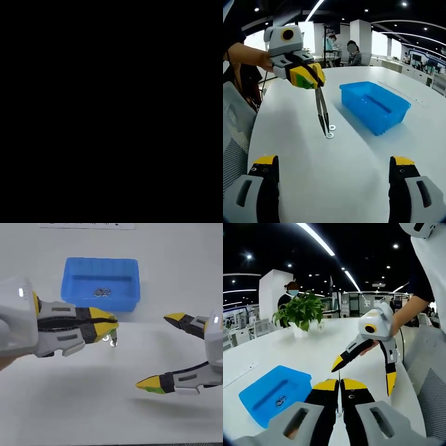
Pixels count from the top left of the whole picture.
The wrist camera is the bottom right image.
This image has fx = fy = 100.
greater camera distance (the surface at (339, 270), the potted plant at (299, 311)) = The surface at (339, 270).
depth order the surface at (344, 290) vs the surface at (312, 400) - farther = The surface at (344, 290).
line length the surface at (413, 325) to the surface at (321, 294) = 5.51 m.
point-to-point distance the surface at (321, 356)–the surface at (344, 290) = 5.87 m.
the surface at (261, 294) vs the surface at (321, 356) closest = The surface at (321, 356).
